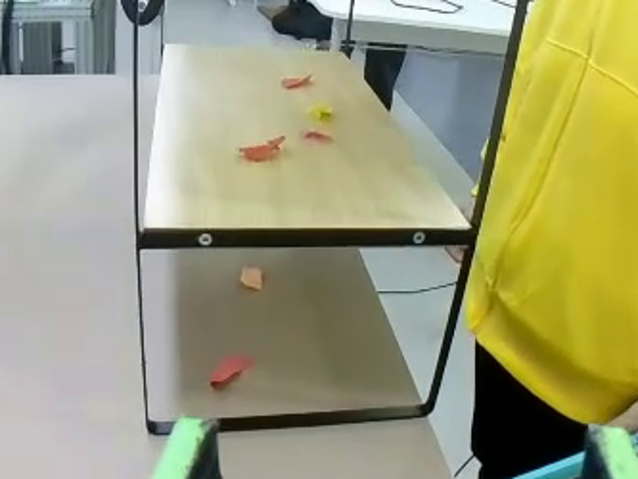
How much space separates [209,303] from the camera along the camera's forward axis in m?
0.596

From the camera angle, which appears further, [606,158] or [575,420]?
[575,420]

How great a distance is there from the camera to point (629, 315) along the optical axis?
1.946 ft

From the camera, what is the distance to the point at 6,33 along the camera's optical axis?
7.036 ft

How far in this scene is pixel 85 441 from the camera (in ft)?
1.454

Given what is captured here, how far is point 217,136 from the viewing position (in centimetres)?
50.1

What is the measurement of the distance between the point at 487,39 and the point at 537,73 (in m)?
1.252

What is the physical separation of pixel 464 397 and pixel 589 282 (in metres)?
1.150

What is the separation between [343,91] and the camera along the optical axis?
0.627m

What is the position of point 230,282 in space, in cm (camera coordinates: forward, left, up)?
(62.9, 8.1, -4.0)

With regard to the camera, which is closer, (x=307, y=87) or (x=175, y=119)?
(x=175, y=119)

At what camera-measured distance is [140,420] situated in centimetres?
46.8

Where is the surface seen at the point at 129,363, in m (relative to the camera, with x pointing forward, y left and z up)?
(0.519, 0.148, -0.096)

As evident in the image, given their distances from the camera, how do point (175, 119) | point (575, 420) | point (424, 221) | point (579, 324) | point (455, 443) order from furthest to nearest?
point (455, 443)
point (575, 420)
point (579, 324)
point (175, 119)
point (424, 221)

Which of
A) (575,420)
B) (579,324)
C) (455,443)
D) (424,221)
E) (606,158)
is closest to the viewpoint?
(424,221)

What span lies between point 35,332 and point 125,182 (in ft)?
0.912

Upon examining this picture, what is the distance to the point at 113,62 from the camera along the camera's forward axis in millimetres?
3061

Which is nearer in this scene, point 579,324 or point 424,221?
point 424,221

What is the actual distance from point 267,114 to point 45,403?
11.20 inches

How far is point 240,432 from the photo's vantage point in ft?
1.536

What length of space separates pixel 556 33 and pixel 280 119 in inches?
11.48

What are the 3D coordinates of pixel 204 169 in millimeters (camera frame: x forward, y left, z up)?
(452, 77, 46)

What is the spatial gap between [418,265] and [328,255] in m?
1.471
